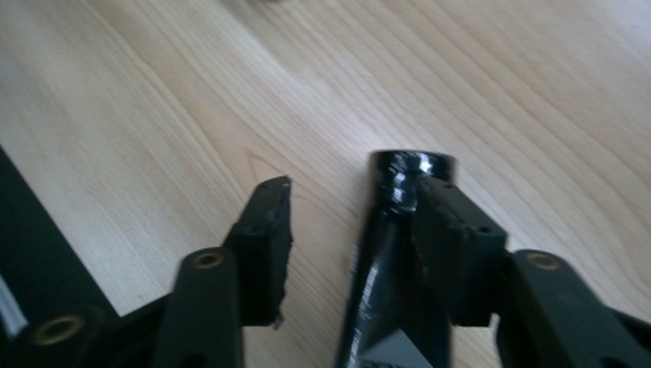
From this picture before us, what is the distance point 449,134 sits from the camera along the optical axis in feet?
0.557

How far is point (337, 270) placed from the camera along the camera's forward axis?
16.1 centimetres

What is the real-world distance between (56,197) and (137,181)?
4.5cm

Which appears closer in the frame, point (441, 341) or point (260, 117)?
point (441, 341)

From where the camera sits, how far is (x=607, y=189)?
16.1cm

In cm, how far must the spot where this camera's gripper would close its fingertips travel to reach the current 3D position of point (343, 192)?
5.5

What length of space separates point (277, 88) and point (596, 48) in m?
0.169

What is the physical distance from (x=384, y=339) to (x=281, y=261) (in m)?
0.069

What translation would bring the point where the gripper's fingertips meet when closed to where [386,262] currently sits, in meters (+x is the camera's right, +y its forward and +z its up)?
(0.016, 0.020, -0.025)

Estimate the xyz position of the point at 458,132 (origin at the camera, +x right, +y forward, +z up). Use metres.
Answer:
(0.068, 0.170, 0.026)

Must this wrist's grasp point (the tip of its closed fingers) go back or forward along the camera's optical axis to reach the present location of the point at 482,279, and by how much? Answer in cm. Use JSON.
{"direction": "back", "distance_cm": 4.0}

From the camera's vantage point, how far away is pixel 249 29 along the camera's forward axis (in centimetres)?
18.6

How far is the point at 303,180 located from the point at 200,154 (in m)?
0.056

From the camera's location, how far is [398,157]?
0.133m

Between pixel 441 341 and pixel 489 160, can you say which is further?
pixel 489 160

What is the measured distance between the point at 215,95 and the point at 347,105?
0.071 m

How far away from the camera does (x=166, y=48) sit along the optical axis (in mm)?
187

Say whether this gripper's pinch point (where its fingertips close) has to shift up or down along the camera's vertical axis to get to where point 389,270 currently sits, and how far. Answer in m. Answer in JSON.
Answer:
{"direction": "down", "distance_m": 0.028}

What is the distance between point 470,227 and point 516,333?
0.071ft

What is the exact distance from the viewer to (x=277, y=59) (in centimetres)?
18.2

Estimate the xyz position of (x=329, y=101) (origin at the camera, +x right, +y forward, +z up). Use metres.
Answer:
(0.002, 0.176, 0.043)

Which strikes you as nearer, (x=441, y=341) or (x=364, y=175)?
(x=441, y=341)

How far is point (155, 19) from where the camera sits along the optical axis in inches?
7.51

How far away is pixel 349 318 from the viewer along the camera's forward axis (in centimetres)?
13.5

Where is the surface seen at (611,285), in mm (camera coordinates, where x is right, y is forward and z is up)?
(133, 154, -48)
